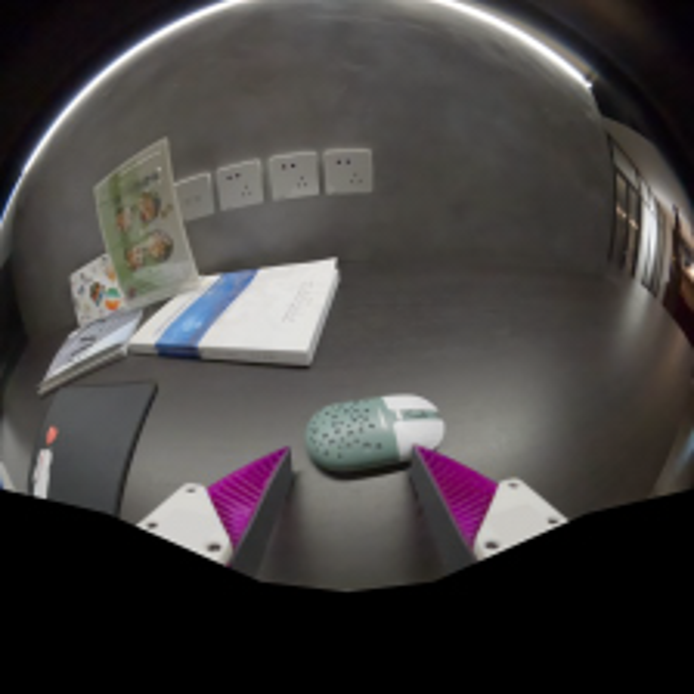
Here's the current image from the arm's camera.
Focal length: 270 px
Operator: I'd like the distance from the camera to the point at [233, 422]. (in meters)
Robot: About 0.231 meters.
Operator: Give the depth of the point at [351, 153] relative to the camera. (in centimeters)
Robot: About 40.3 centimeters.
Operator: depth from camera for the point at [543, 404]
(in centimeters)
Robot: About 22.3 centimeters.
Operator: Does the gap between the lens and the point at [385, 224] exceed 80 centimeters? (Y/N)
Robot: N.
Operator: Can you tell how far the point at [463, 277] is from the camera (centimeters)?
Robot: About 47.7 centimeters.
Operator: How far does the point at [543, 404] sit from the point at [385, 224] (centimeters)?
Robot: About 42.9 centimeters.
